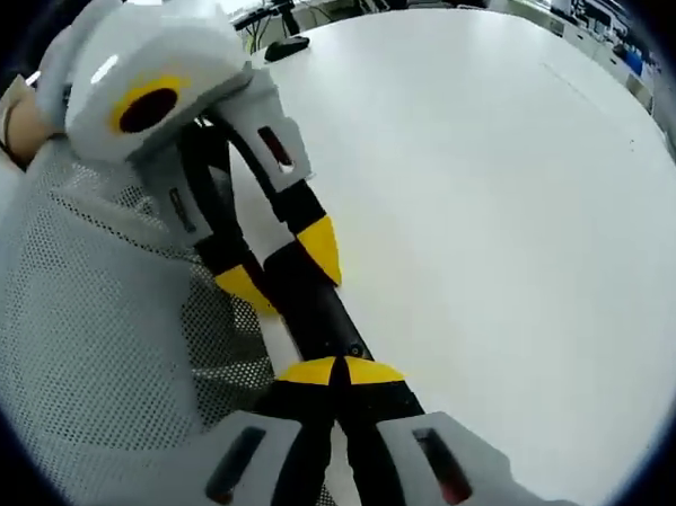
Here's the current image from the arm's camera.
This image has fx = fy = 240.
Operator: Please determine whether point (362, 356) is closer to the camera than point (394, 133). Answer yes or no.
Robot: Yes.
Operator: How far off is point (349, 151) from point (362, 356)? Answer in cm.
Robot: 17.1
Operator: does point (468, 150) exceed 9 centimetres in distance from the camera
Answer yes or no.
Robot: Yes.
